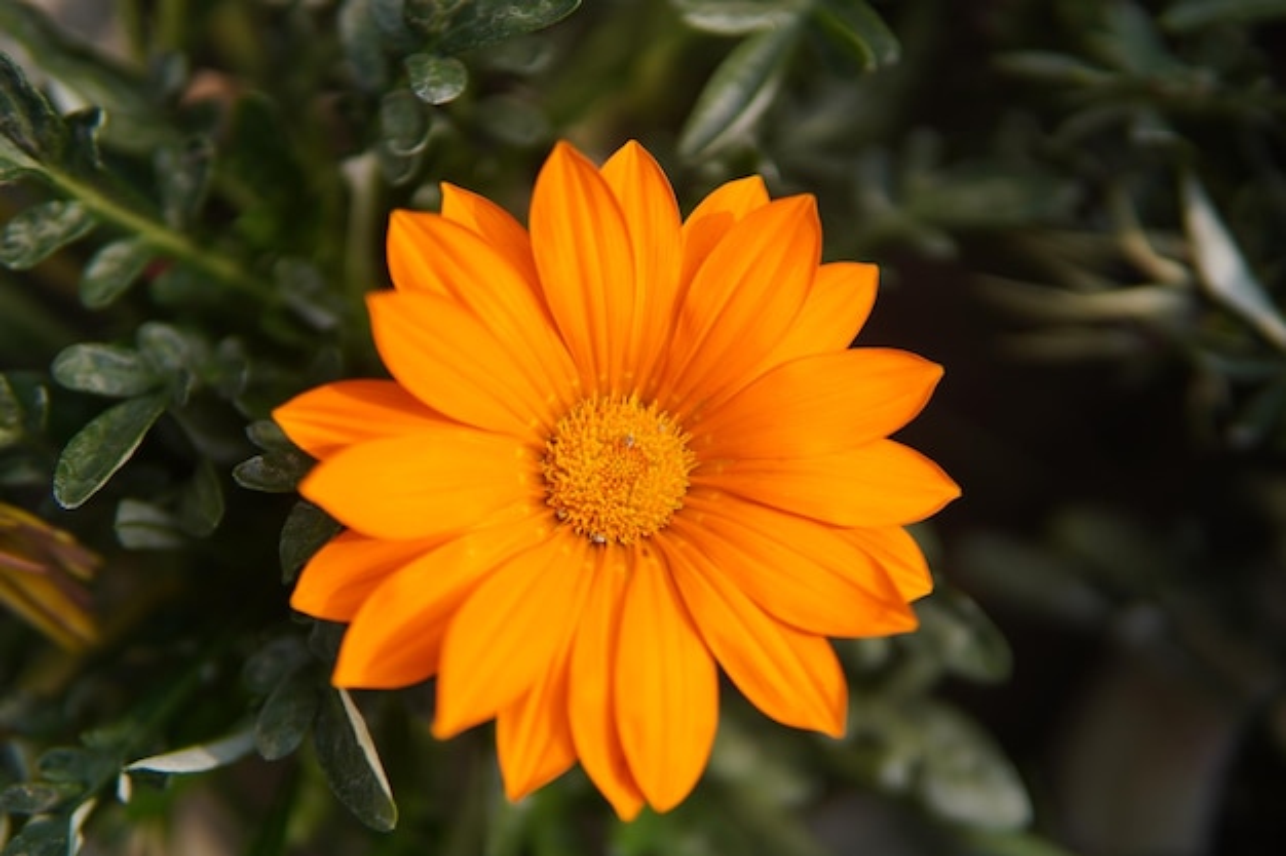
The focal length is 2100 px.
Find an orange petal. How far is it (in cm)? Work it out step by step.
Location: (602, 686)
Edges: (598, 551), (623, 820)
Apparent size = sqrt((623 - 598)^2 + (820 - 551)^2) = 270 px
Actual size: about 2.9 cm
Depth = focal length * actual size / apparent size = 2100 * 2.9 / 270 = 22.6 cm
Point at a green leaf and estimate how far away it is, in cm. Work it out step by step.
Location: (352, 762)
Edges: (325, 694), (381, 830)
Apparent size = sqrt((381 - 325)^2 + (830 - 694)^2) = 147 px
Actual size: about 1.7 cm
Depth = focal length * actual size / apparent size = 2100 * 1.7 / 147 = 24.3 cm
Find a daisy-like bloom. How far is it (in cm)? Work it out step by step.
Location: (619, 477)
Edges: (348, 686), (872, 267)
Apparent size = sqrt((872 - 348)^2 + (686 - 267)^2) = 671 px
Actual size: about 7.4 cm
Depth = focal length * actual size / apparent size = 2100 * 7.4 / 671 = 23.2 cm
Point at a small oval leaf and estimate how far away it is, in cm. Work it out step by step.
Location: (103, 448)
Edges: (54, 497), (155, 397)
Apparent size = sqrt((155 - 54)^2 + (497 - 397)^2) = 142 px
Actual size: about 1.6 cm
Depth = focal length * actual size / apparent size = 2100 * 1.6 / 142 = 23.7 cm
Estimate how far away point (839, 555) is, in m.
0.233
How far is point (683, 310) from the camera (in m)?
0.240
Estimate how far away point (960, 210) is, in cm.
30.9
